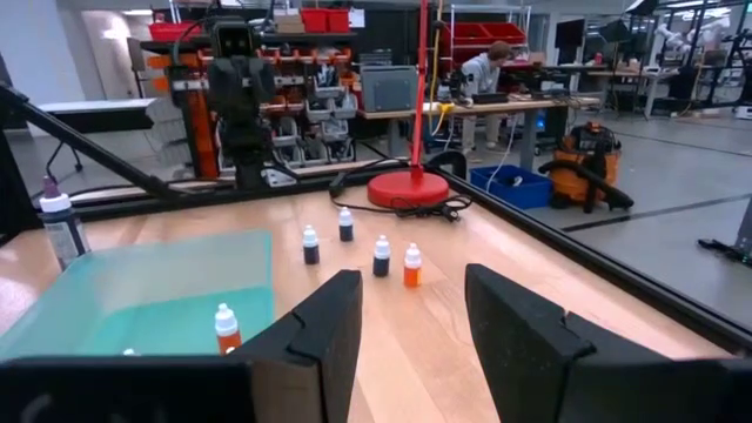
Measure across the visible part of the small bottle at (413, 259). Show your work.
Actual size: about 4.9 cm
Endpoints: (413, 243), (413, 287)
Size in pixels = 287 - 243 = 44 px
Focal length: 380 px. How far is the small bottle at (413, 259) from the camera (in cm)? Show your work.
Depth = focal length * actual size / size in pixels = 380 * 4.9 / 44 = 42.3 cm
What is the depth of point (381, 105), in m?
2.329
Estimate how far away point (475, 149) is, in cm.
377.0
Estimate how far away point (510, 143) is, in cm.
350.3
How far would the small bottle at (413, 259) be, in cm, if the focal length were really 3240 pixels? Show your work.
Depth = focal length * actual size / size in pixels = 3240 * 4.9 / 44 = 360.8 cm
